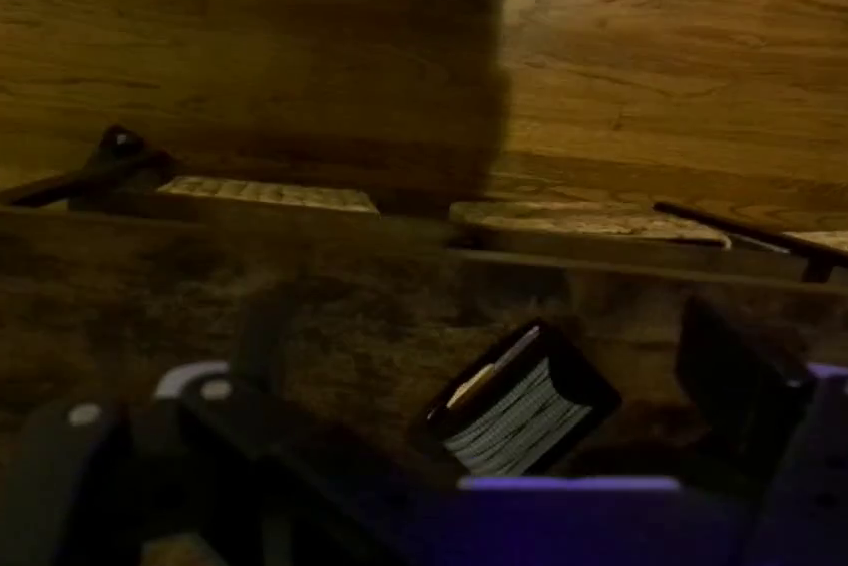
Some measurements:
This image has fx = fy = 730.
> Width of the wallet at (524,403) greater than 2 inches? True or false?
True.
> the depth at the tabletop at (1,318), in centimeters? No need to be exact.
50 centimeters.
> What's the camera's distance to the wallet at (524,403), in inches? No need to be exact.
20 inches.
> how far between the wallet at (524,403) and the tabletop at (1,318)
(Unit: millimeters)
360 millimeters.
